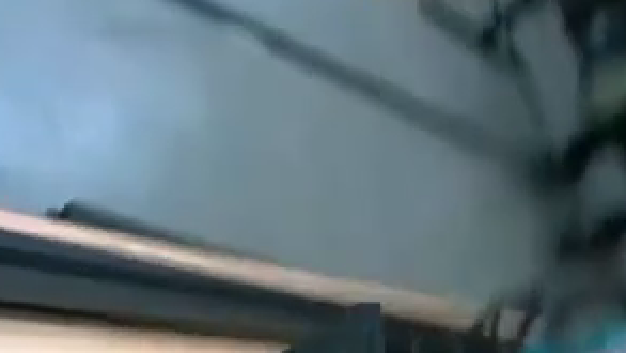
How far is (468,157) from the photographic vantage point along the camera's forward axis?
2394 millimetres

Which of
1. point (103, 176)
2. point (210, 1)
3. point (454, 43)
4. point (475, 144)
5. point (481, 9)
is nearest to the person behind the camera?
point (103, 176)

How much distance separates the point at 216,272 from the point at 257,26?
171.8 cm

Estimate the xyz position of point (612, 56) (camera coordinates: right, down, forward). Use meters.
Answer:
(1.602, -0.653, 3.521)

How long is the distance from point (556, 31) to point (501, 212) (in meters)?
2.039

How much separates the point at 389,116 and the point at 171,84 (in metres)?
0.776

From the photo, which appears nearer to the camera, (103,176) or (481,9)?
(103,176)

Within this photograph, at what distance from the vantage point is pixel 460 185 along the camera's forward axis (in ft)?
7.379

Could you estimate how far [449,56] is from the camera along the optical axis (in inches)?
106.70

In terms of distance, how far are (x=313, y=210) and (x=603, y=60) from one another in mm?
2539

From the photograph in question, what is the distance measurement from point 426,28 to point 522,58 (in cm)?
85.8

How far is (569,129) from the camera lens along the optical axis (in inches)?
130.05

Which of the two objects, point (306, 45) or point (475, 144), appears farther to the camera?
point (475, 144)

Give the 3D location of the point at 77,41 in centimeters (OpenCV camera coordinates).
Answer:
(-44.8, -26.3, 149.7)

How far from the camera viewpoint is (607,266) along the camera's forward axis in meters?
2.762

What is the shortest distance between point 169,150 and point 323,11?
920mm

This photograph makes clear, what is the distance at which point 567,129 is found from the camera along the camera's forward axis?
10.754ft

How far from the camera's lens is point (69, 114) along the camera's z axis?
1.385 meters

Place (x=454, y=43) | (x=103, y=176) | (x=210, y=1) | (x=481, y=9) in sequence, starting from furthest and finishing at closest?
(x=481, y=9)
(x=454, y=43)
(x=210, y=1)
(x=103, y=176)

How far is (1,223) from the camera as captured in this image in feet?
0.762

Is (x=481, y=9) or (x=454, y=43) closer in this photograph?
(x=454, y=43)

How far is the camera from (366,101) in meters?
2.118

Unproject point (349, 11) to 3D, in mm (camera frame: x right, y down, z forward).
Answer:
(131, -541, 2334)
